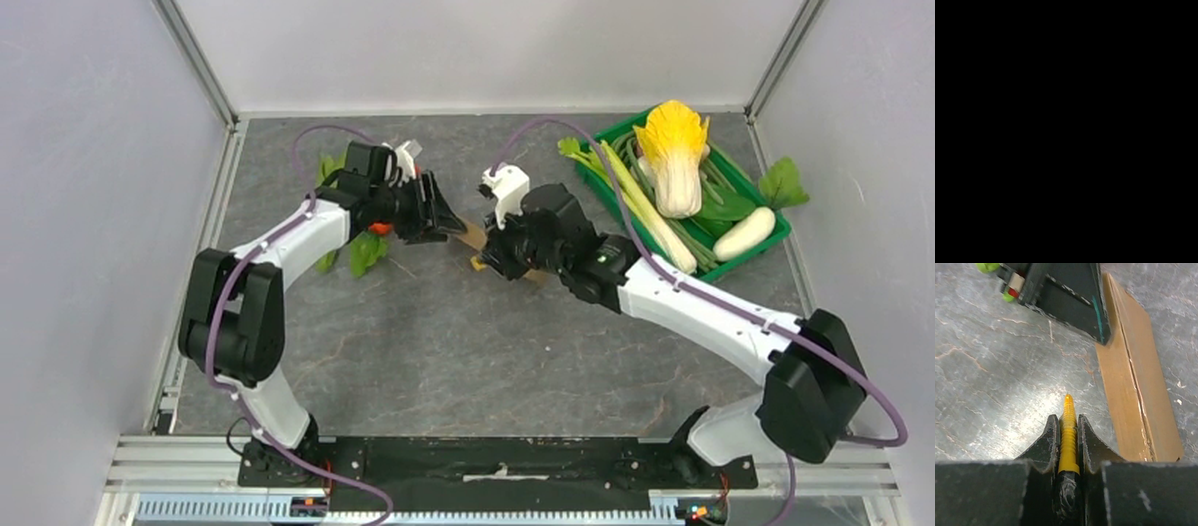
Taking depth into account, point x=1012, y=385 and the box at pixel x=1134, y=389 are 0.219 meters apart.
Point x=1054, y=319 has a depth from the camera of 0.159 meters.
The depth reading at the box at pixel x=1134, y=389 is 0.180 meters.
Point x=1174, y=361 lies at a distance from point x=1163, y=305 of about 0.090 meters.
